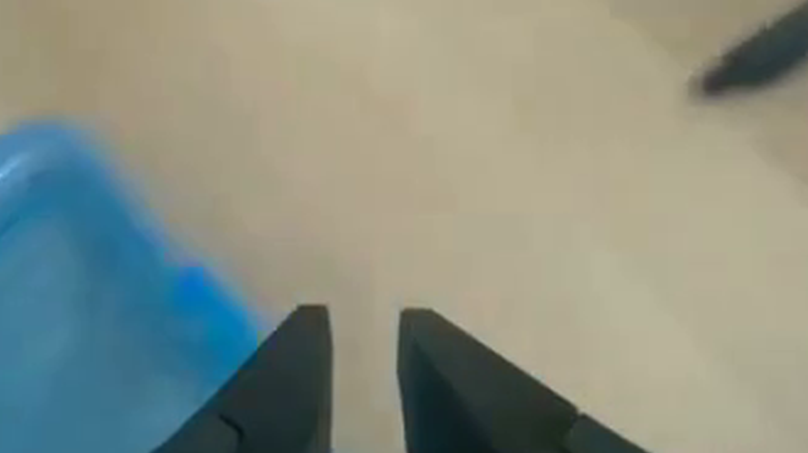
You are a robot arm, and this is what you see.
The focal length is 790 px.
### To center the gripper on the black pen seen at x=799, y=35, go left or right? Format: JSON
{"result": "right"}

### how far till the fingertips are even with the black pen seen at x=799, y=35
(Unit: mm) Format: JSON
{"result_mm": 128}

